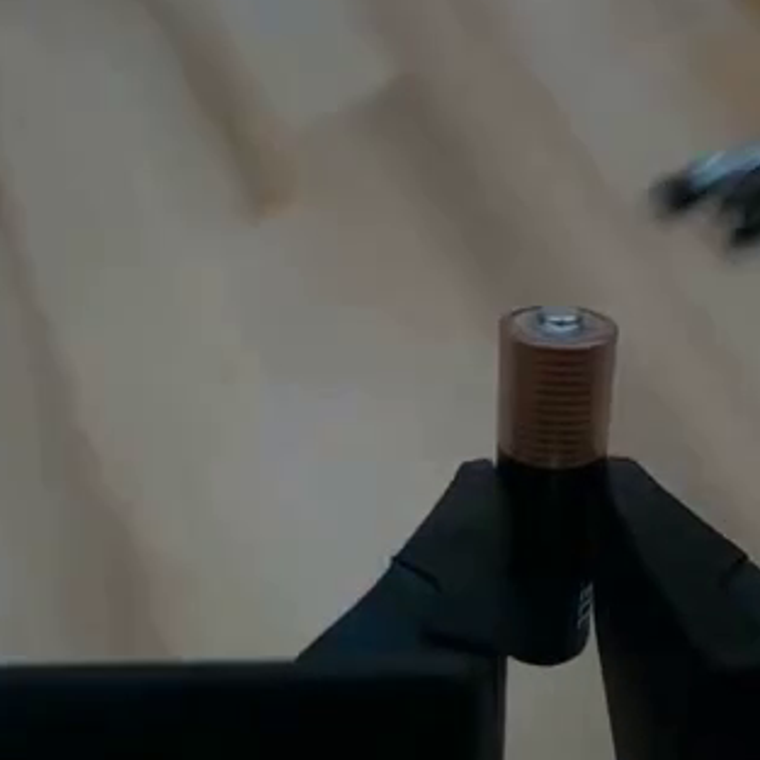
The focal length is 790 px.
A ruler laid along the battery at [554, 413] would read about 4.3 cm.
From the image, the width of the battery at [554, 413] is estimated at 1.3 cm.
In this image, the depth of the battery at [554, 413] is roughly 9.2 cm.
